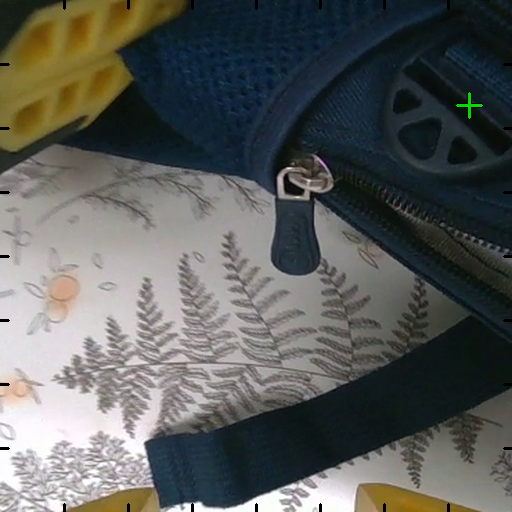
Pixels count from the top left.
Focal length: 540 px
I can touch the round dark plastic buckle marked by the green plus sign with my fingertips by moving 0.048 meters right, 0.061 meters up and 0.057 meters forward.
